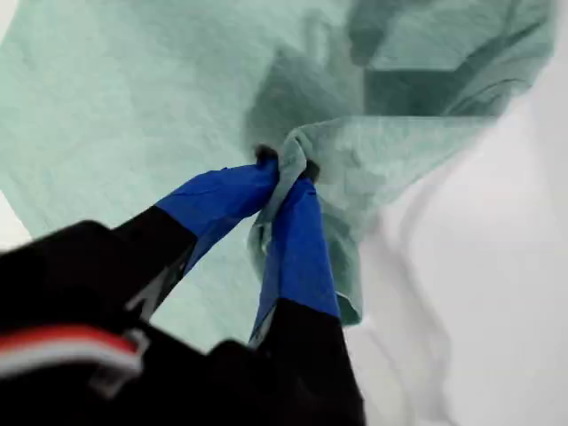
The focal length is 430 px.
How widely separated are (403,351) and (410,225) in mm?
93

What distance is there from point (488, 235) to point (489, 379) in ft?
0.303

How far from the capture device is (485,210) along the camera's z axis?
0.225 metres

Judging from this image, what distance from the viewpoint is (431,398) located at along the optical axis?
280mm

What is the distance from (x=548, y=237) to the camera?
0.710ft

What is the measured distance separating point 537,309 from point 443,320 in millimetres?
49

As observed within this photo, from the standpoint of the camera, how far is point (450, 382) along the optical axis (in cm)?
27.2

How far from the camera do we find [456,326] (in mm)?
253

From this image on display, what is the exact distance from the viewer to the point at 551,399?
24.5 centimetres

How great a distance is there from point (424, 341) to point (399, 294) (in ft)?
0.111

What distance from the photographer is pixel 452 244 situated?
0.783ft

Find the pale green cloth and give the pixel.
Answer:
[356,160]

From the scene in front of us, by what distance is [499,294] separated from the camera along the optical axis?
23.6cm

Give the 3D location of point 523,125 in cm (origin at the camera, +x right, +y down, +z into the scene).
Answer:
(11.3, -4.1, 20.5)

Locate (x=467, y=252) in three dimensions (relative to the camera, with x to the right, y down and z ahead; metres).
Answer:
(0.100, 0.021, 0.236)
